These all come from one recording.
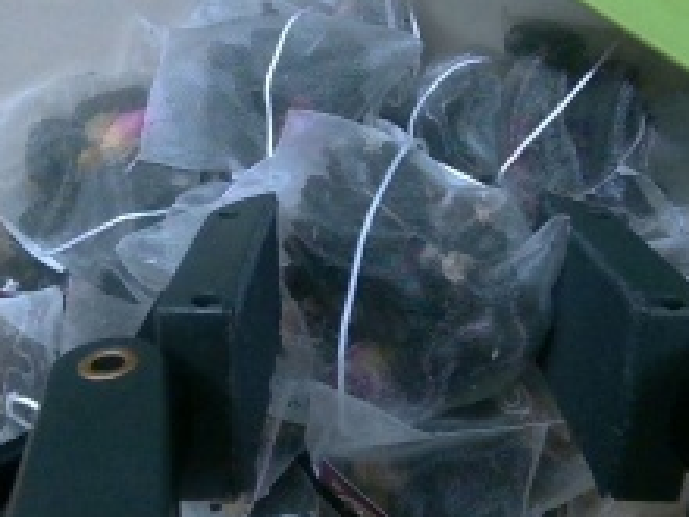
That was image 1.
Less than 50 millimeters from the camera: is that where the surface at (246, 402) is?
Nope
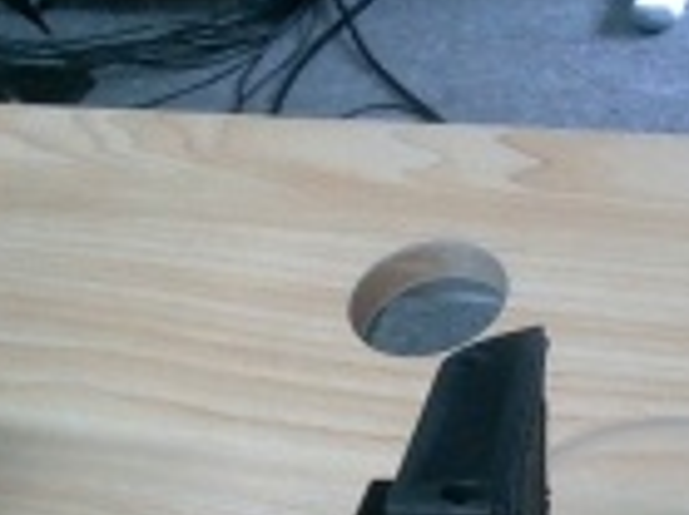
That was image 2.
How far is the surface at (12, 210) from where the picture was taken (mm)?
427
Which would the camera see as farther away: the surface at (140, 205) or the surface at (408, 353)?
surface at (140, 205)
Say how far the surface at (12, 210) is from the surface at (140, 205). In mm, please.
50
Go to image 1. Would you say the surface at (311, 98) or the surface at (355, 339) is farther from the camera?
surface at (311, 98)
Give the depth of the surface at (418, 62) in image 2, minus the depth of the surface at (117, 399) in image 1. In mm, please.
1497
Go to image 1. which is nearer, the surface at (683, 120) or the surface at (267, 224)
surface at (267, 224)
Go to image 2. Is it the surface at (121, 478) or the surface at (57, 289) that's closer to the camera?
surface at (121, 478)
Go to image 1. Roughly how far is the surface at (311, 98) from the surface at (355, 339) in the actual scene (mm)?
55
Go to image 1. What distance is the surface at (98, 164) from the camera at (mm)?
131
